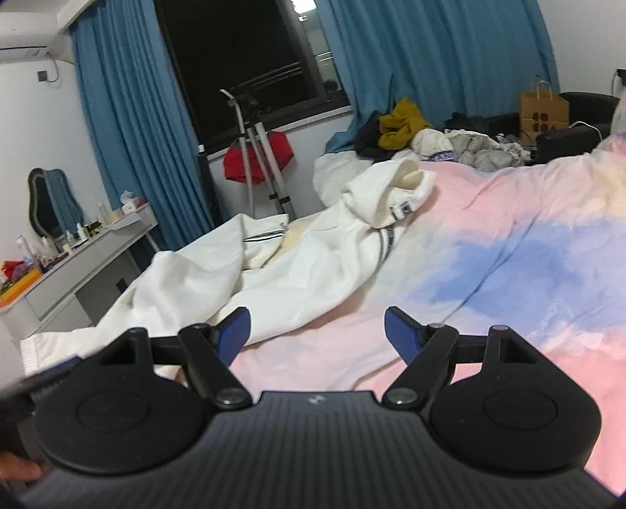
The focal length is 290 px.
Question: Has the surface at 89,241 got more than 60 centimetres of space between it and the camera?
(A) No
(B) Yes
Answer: B

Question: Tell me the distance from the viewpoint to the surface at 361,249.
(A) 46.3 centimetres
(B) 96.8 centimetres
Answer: A

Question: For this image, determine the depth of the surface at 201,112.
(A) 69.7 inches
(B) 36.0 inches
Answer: A

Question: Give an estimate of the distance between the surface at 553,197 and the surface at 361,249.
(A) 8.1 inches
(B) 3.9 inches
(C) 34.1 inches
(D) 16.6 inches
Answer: D

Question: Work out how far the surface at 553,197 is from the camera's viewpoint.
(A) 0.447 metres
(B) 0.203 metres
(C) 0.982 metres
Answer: A

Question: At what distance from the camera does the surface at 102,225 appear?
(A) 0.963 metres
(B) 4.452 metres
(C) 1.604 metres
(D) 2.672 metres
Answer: C

